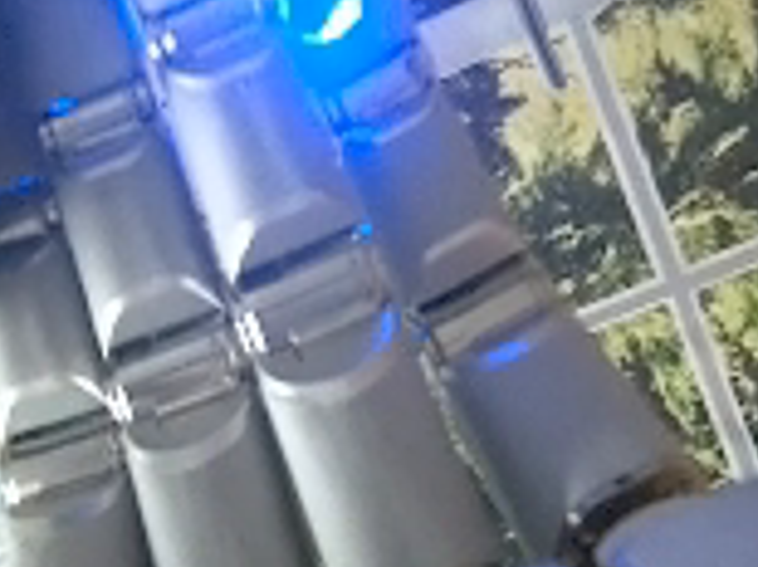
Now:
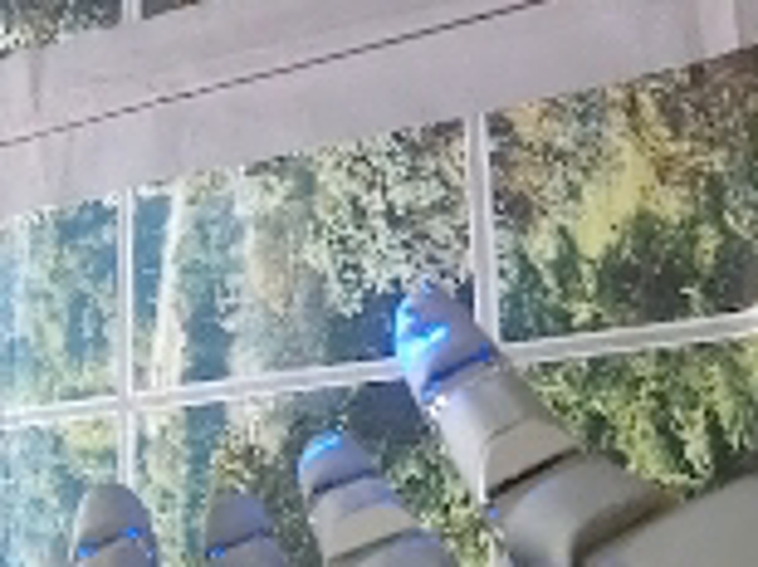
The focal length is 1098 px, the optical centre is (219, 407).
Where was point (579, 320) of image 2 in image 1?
hidden
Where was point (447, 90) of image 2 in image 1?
hidden
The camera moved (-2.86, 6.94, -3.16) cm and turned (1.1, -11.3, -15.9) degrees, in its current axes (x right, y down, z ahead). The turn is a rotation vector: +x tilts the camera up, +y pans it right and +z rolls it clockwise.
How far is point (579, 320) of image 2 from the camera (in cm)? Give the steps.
Same point in image 1: hidden, so can't triangulate
Estimated depth ≈ 49.9 cm
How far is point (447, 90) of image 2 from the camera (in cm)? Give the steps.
Same point in image 1: hidden, so can't triangulate
Estimated depth ≈ 54.6 cm
